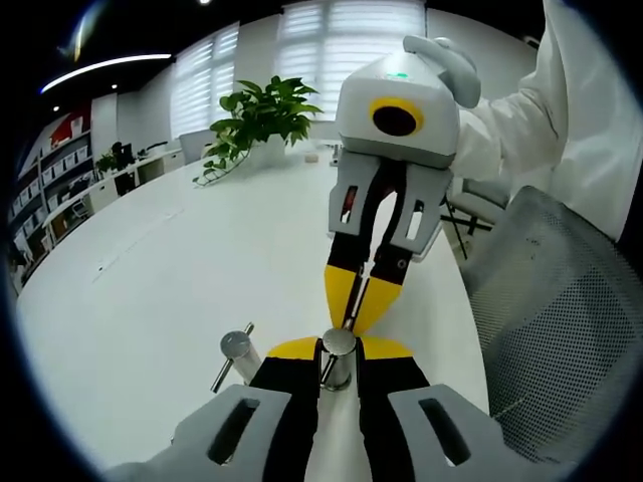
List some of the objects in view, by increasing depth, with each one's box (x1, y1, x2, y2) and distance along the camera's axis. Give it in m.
1. green potted plant: [193, 75, 323, 186]; 0.603 m
2. gray mesh chair: [179, 130, 215, 165]; 1.174 m
3. gray mesh chair: [441, 179, 510, 235]; 1.655 m

